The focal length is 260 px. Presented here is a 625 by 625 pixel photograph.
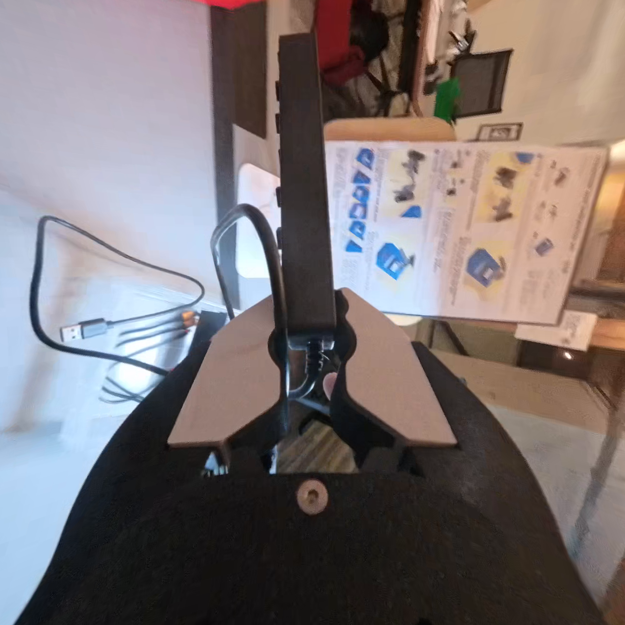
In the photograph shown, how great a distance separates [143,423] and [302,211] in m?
0.093

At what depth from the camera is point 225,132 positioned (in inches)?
18.37

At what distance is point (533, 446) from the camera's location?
12.847 feet

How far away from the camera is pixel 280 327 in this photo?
102mm

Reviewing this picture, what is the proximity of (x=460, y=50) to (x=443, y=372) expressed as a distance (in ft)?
7.905

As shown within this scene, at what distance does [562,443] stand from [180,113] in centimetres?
546.0

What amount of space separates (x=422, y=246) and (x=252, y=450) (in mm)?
463

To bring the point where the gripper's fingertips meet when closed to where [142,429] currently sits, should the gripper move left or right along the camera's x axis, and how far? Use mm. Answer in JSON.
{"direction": "left", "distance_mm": 42}

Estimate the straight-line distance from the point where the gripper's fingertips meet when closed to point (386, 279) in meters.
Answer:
0.357

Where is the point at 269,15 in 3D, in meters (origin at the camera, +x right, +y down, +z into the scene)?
(-0.082, -0.571, 0.504)

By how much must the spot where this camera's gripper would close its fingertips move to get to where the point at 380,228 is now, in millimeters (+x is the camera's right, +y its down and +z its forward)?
(119, -139, 312)

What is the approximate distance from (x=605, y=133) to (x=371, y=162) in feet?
14.836

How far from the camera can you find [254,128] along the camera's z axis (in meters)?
0.521

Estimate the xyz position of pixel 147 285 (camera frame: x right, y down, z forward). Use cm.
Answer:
(-25.2, -4.2, 40.1)

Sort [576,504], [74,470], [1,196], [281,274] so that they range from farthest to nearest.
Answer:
[576,504] → [74,470] → [1,196] → [281,274]

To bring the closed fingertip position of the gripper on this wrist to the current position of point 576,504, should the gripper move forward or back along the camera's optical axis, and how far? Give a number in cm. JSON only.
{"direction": "forward", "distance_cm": 359.3}

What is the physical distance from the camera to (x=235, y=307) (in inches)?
21.89

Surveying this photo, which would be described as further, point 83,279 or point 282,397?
point 83,279

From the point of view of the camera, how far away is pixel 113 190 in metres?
0.345

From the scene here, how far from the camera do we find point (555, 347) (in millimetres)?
4945

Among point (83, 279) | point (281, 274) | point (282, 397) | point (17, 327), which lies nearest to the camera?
point (282, 397)

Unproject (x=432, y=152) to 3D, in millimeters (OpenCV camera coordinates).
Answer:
(191, -256, 420)

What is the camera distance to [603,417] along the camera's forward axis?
383.8cm

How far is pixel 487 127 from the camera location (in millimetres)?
2234

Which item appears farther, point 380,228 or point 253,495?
point 380,228

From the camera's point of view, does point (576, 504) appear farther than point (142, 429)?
Yes

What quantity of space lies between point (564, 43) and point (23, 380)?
5.276m
